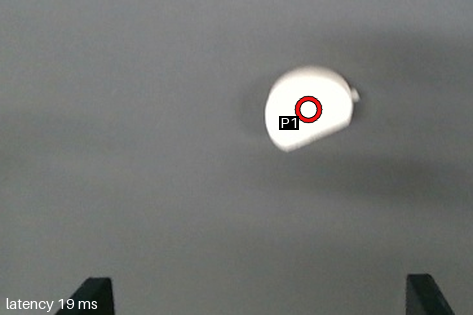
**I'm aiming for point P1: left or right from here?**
right

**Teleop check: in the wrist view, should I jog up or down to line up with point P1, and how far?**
up by 5 centimetres

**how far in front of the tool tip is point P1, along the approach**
20 centimetres

